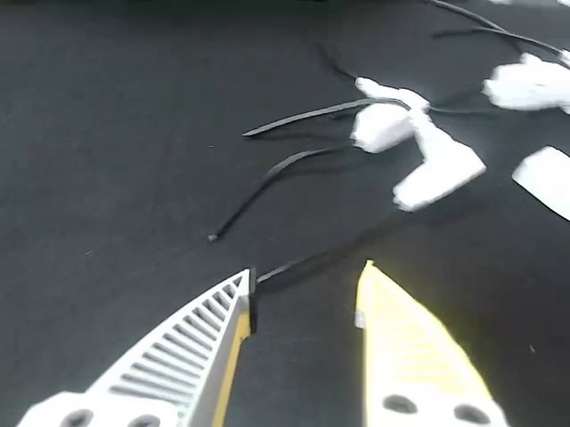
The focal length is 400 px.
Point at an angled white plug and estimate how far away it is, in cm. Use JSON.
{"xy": [450, 165], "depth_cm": 24.9}
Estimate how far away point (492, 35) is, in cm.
35.3
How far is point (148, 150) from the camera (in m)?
0.285
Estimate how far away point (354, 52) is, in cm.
34.0
